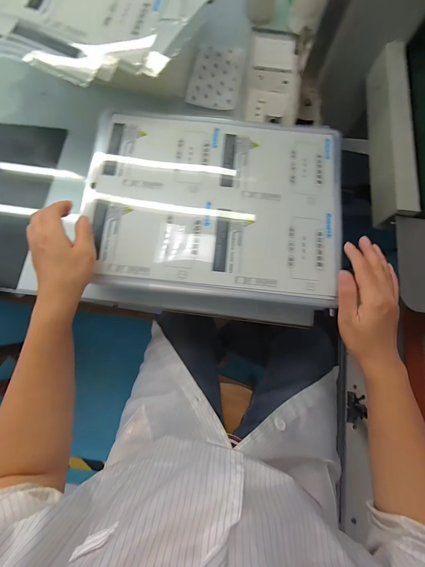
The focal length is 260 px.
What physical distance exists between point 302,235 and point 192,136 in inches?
9.37

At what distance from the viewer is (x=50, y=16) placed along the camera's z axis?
0.380 m

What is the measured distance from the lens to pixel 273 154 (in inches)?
16.49

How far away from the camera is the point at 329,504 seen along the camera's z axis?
1.398ft

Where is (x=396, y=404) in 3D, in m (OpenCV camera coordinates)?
(0.215, 0.142, 0.306)

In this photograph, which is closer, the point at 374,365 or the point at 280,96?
the point at 374,365

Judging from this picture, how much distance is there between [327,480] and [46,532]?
436 millimetres

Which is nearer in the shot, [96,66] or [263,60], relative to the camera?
[96,66]

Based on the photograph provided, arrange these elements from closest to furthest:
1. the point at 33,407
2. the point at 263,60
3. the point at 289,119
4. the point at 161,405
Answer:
the point at 33,407, the point at 161,405, the point at 289,119, the point at 263,60

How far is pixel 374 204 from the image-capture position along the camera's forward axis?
22.22 inches

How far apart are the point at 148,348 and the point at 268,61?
0.706m

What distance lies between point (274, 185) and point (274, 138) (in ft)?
0.286

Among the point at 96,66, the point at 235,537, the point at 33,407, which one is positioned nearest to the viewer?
the point at 235,537

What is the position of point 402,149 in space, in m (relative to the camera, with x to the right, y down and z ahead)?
(0.374, -0.263, 0.517)

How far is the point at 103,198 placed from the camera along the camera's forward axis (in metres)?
0.394

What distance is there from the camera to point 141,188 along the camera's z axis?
0.402 meters

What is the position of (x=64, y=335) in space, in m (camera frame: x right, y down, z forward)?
(-0.182, 0.064, 0.323)

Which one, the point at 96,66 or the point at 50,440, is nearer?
the point at 50,440

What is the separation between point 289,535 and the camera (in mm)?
202

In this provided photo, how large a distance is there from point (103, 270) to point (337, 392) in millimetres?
517

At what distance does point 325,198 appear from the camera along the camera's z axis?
40.3 centimetres

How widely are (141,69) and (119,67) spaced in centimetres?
3.1

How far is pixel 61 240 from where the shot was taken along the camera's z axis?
312mm
